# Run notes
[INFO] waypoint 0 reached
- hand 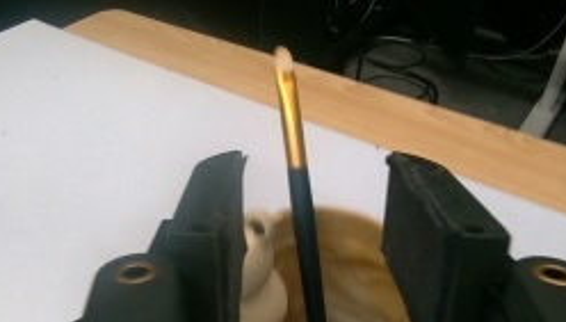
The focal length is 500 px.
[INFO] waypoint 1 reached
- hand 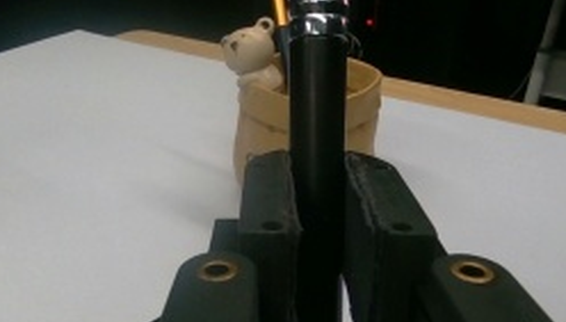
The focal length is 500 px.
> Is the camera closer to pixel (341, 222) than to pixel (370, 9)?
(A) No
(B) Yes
B
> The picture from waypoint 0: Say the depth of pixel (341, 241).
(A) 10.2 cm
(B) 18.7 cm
B
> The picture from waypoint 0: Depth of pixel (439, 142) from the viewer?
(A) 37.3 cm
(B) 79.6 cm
A
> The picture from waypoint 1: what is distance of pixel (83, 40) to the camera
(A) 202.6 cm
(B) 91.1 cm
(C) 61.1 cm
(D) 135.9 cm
C
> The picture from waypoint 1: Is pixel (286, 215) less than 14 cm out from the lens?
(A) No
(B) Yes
B
